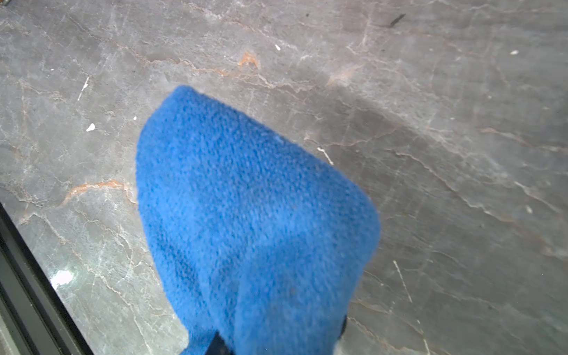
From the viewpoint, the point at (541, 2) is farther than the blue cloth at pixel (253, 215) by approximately 8.8cm.
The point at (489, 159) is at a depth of 15.1cm.
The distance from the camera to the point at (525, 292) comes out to 13.8cm.
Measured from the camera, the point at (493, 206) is 14.7cm away.
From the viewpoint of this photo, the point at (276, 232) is 6.9cm away.
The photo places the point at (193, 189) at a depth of 7.4cm.
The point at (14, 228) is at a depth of 23.1cm.
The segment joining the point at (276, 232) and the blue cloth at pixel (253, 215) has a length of 0.9cm.
